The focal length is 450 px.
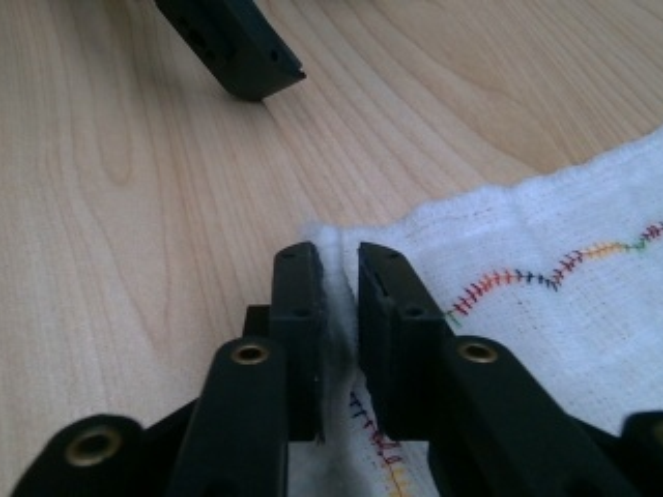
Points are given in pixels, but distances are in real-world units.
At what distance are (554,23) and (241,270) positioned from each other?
0.531 ft

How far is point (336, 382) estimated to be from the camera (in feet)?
0.29

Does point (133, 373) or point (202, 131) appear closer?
point (133, 373)

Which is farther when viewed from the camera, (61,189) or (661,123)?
(661,123)

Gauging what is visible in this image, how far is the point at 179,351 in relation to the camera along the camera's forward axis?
0.339 feet

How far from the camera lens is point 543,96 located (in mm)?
163

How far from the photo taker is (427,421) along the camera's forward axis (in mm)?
74

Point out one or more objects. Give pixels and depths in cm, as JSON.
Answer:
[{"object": "stitches", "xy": [587, 253], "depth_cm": 11.3}]

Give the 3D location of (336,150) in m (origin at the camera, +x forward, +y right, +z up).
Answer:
(0.139, 0.001, 0.030)

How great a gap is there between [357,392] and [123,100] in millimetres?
113

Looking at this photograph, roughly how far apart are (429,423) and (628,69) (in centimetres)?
17.0

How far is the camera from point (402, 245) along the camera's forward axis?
106mm

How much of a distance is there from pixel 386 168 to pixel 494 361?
0.272 feet

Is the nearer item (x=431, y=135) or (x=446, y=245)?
(x=446, y=245)

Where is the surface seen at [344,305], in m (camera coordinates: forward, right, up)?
(0.095, 0.003, -0.012)

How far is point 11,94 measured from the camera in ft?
0.43

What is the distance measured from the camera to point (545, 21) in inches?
7.26

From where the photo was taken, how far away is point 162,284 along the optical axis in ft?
0.36
